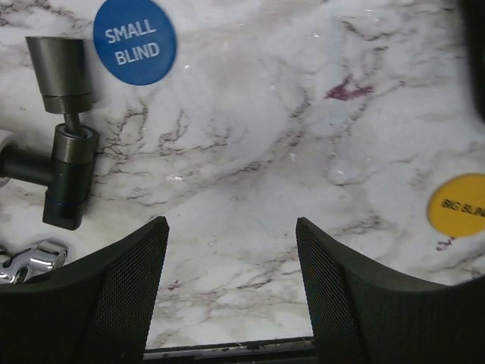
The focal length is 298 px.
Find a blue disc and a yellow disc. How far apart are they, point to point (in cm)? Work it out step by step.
Blue disc: at (135, 41), depth ≈ 17.4 cm
Yellow disc: at (457, 205), depth ≈ 19.9 cm
Difference across the image ≈ 23.1 cm
Depth difference = 19.9 - 17.4 = 2.5 cm
Total distance = √(difference across the image² + depth difference²) = √(23.1² + 2.5²) = 23.2 cm
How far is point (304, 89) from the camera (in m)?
0.179
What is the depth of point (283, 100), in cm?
18.3
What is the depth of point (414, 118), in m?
0.181
